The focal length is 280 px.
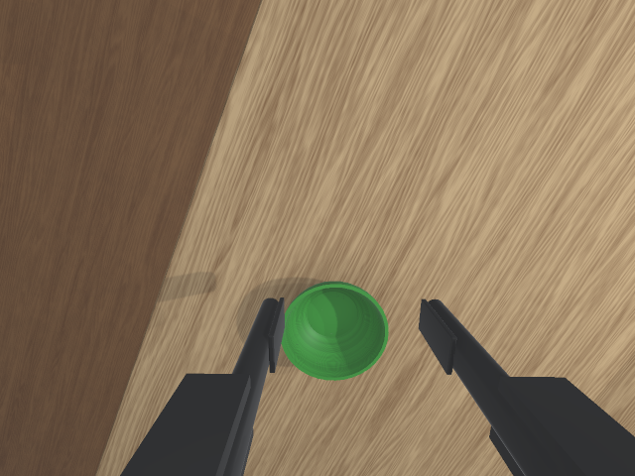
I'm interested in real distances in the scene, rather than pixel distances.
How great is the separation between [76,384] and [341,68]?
5.764ft

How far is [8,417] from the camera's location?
1350mm

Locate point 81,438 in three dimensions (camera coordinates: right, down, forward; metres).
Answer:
(-1.146, 0.977, 1.383)

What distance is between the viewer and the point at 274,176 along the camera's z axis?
0.25 metres

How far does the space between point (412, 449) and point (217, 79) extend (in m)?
1.15

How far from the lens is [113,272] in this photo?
117.9 centimetres

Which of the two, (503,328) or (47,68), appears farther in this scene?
(47,68)

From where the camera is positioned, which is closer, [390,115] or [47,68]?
[390,115]

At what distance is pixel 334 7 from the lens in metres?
0.22

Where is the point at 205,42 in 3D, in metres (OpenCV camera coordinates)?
(-0.384, -0.675, 0.980)

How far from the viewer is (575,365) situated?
29.9 cm

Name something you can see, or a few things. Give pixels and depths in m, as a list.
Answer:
- bowl (334, 331): 0.283 m

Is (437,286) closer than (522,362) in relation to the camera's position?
Yes

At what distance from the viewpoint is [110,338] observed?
1253 millimetres

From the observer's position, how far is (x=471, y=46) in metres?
0.23

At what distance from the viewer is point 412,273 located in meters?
0.27

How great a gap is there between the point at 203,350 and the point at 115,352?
131.5 centimetres

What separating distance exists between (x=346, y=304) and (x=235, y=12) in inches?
43.88
